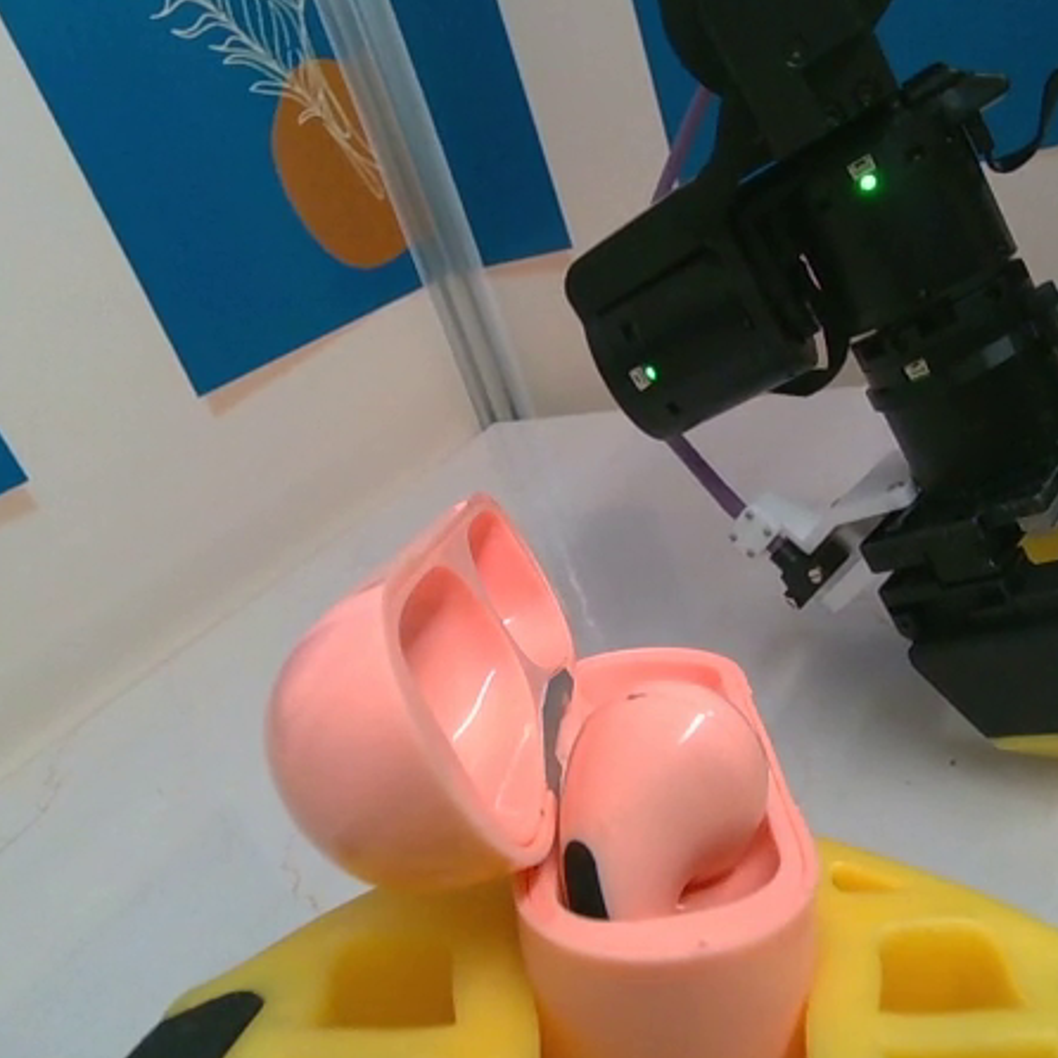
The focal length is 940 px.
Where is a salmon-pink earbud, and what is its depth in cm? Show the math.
Pixel: (665, 781)
Edges: (561, 801), (765, 801)
Size in the image = 765 - 561 = 204 px
True size: about 1.5 cm
Depth = focal length * true size / size in the image = 940 * 1.5 / 204 = 6.9 cm
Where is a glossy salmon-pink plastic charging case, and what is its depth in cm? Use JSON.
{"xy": [406, 750], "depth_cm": 5.5}
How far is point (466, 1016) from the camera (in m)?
0.06
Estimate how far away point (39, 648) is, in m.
0.54
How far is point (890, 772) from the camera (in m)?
0.32
